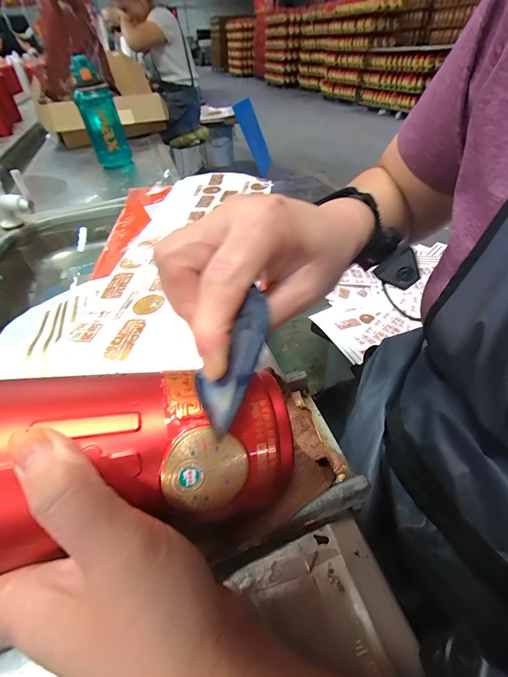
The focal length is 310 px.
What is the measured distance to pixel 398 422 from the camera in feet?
0.916

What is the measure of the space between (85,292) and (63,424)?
12.53 inches

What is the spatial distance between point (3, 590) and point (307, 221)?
0.659 feet

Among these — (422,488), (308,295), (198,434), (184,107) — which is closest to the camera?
(198,434)

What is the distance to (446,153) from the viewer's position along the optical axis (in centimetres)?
24.1

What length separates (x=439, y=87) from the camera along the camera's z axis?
23.0 cm

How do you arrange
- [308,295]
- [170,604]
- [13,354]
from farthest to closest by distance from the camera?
[13,354], [308,295], [170,604]

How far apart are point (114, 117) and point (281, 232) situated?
1.000m

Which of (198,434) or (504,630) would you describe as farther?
(504,630)

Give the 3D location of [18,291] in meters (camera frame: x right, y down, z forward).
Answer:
(-0.402, -0.081, 0.536)

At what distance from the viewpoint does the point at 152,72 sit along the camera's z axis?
210.2 centimetres

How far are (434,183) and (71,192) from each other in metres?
0.823

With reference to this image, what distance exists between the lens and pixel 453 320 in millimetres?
205

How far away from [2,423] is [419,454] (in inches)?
10.80

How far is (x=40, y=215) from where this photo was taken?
0.645 metres

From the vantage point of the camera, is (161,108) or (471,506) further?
(161,108)

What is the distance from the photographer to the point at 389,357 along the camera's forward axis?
1.169 ft

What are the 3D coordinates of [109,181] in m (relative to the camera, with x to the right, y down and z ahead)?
(-0.374, -0.406, 0.811)

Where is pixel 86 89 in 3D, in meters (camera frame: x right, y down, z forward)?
(-0.414, -0.616, 0.777)

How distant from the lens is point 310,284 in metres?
0.168

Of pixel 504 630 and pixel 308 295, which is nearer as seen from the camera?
pixel 308 295

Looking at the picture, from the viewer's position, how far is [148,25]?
1856mm

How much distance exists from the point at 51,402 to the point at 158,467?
0.209 feet
